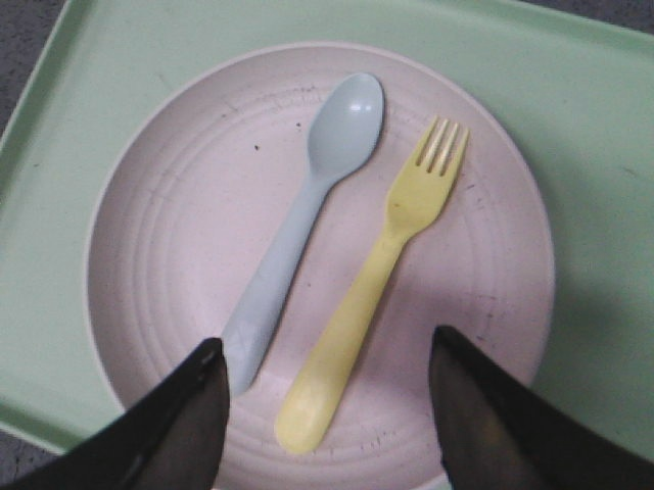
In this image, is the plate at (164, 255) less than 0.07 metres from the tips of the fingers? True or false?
False
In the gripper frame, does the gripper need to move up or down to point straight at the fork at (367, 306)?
Down
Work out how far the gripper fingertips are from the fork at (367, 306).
Roughly 0.102 metres
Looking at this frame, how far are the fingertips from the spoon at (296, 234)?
Roughly 0.115 metres
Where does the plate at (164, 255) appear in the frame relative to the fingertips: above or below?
Above
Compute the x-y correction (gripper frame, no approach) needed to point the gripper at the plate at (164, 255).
Left: 0.078 metres, then down: 0.021 metres
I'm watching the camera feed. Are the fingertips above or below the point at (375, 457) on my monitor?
Above
